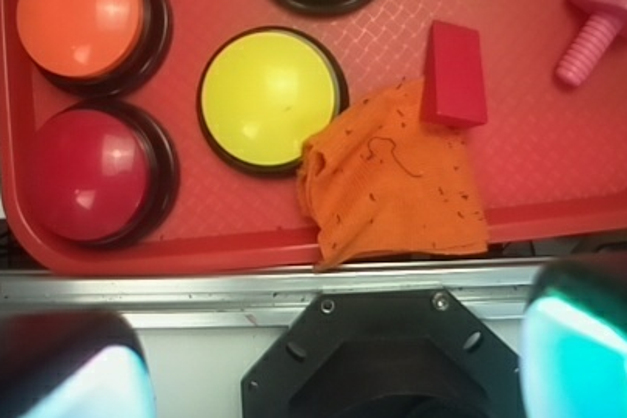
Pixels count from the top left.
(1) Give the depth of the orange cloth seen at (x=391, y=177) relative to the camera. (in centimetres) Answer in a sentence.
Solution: The distance between the lens and the orange cloth seen at (x=391, y=177) is 27.3 centimetres.
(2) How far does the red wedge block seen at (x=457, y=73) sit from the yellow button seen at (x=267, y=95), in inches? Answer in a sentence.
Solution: The vector from the yellow button seen at (x=267, y=95) to the red wedge block seen at (x=457, y=73) has a length of 4.1 inches.
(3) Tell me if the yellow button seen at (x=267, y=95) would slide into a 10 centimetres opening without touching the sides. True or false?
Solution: true
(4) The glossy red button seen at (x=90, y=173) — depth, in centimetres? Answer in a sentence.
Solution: The depth of the glossy red button seen at (x=90, y=173) is 26.2 centimetres.
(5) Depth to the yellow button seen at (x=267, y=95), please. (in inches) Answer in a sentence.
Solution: Looking through the camera, the yellow button seen at (x=267, y=95) is about 10.5 inches away.
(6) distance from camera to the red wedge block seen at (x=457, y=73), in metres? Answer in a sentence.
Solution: The range from the camera to the red wedge block seen at (x=457, y=73) is 0.284 metres.
